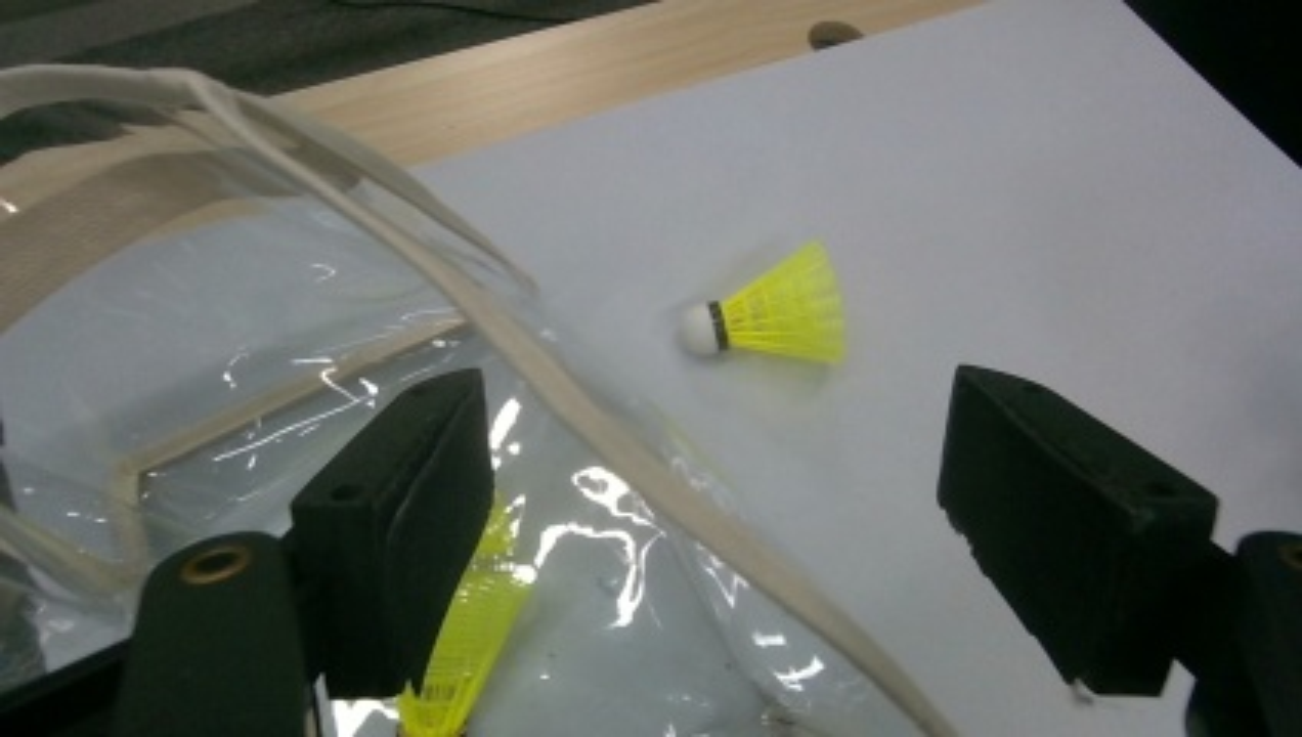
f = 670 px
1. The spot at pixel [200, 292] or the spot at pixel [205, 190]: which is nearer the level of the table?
spot at pixel [200, 292]
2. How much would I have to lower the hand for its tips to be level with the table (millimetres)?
213
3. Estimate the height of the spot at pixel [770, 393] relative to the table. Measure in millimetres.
0
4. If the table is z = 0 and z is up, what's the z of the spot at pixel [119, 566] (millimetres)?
18
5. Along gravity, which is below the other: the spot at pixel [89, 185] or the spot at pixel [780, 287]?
spot at pixel [780, 287]
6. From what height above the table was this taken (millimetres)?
318
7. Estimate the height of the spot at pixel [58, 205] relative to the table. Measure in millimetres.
112
